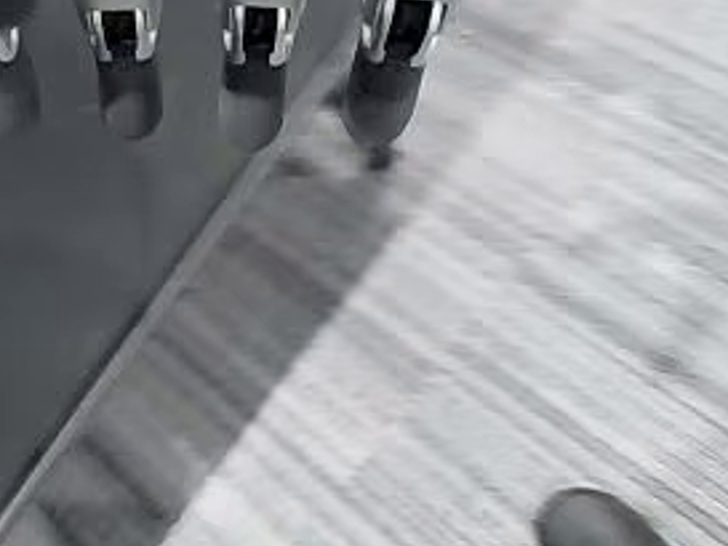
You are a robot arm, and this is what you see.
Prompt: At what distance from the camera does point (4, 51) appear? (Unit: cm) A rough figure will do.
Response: 13

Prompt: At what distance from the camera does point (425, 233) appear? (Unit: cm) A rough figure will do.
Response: 68

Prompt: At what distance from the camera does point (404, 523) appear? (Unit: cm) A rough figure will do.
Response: 62

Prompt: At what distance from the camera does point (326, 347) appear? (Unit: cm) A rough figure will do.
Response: 67

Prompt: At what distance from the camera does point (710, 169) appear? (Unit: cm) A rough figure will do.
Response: 65

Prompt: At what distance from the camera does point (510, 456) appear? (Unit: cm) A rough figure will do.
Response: 62

